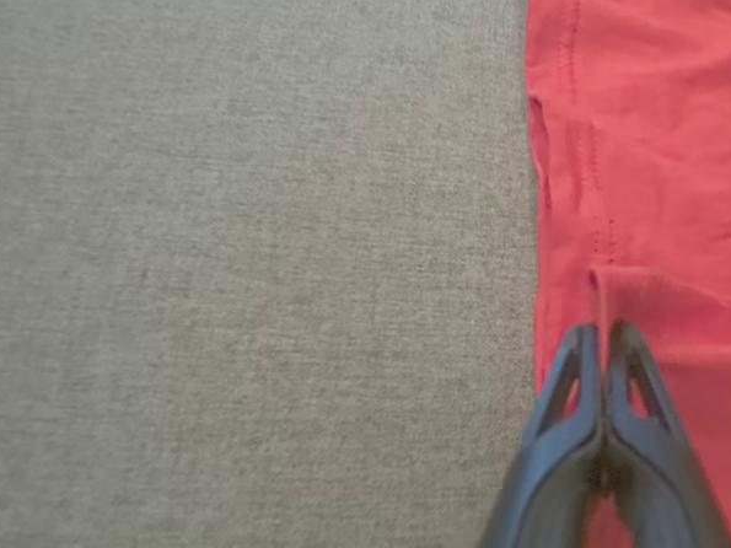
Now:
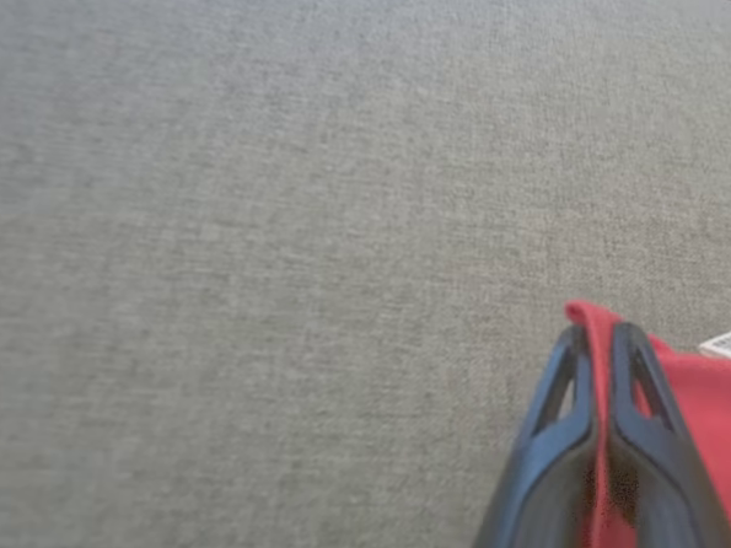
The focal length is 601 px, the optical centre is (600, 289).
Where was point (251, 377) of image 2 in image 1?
out of view
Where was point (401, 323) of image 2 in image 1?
out of view
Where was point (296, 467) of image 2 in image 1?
out of view
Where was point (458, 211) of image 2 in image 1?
out of view
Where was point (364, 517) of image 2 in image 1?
[455, 16]
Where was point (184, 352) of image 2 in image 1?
out of view
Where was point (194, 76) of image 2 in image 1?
out of view
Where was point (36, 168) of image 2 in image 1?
out of view
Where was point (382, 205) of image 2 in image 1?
out of view
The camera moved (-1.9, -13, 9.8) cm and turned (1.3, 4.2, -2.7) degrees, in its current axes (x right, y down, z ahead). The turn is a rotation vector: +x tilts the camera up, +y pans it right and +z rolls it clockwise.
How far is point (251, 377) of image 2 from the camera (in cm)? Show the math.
Same point in image 1: out of view, so can't triangulate
Depth by eye ~ 11.0 cm
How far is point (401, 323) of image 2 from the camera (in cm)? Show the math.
Same point in image 1: out of view, so can't triangulate
Depth by eye ~ 12.4 cm
